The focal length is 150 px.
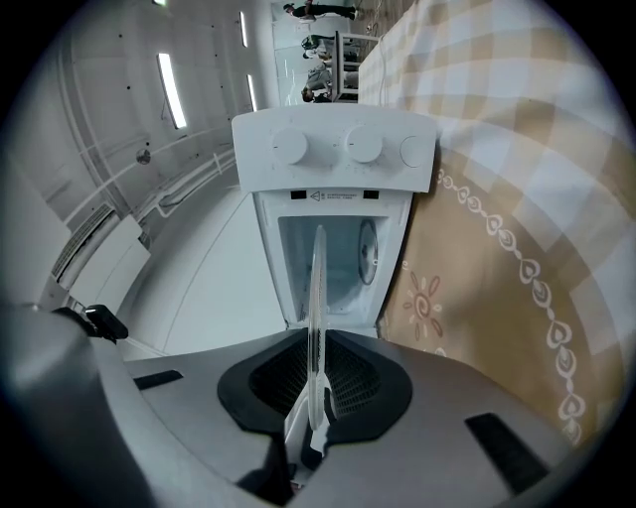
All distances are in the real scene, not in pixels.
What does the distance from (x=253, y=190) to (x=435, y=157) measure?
241mm

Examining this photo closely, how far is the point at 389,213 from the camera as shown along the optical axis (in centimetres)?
21.1

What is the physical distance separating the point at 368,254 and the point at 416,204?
185 millimetres

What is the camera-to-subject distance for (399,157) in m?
0.140

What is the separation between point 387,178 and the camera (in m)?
0.155

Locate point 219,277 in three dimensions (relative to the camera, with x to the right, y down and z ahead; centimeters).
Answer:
(-87.6, 18.3, 118.0)

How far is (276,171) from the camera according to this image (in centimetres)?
15.6

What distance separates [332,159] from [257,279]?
3.776 ft

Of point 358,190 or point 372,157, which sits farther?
point 358,190

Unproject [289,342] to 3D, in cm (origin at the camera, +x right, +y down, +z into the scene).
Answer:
(-1.8, 5.3, 8.4)

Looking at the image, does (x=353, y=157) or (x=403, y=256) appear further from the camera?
(x=403, y=256)

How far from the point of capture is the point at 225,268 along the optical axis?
1.246 meters

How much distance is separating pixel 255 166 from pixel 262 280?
1.090 metres

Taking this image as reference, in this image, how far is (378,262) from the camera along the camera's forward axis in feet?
0.941

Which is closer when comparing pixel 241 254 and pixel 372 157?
pixel 372 157

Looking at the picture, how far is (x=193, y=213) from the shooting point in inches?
79.81

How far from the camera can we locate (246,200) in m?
2.106
